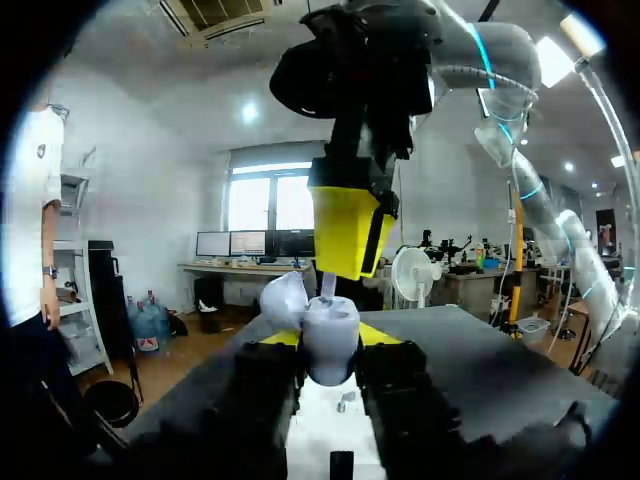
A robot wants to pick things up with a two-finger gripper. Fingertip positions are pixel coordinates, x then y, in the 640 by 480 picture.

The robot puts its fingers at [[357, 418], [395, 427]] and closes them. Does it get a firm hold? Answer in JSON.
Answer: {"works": false, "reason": "misses"}

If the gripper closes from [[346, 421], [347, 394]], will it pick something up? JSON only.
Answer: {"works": true}

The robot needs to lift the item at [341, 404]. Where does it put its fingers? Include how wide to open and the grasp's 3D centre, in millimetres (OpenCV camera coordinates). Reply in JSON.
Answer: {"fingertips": [[324, 409], [368, 403]], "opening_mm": 59, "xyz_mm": [23, 209, 211]}

